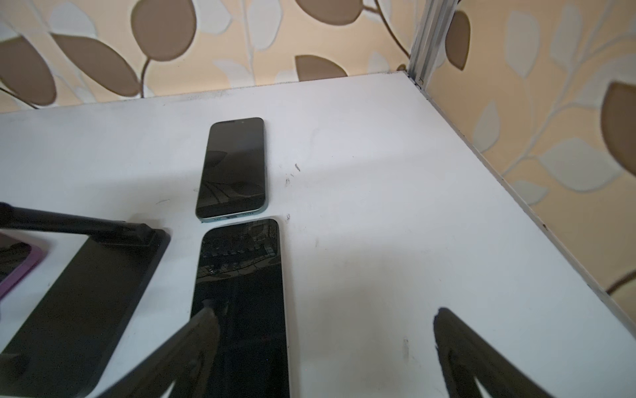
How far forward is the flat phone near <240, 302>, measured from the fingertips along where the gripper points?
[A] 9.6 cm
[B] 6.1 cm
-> B
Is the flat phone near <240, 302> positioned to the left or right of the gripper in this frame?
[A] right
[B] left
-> B
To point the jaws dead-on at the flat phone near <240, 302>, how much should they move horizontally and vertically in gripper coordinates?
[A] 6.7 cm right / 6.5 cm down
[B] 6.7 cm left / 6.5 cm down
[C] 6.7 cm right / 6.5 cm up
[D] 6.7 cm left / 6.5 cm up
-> B
